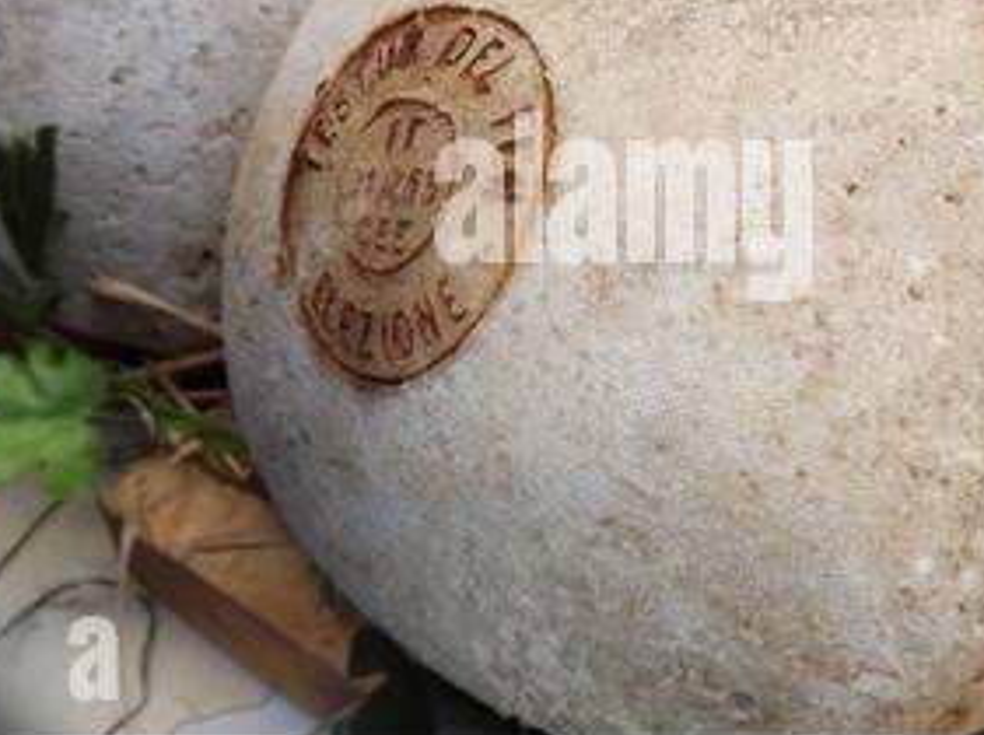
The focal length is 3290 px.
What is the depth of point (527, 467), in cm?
63.3
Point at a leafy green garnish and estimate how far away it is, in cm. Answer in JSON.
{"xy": [8, 425], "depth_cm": 73.8}
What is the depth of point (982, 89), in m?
0.624
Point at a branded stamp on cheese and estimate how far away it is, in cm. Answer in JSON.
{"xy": [407, 187], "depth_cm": 64.9}
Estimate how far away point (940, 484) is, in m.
0.617
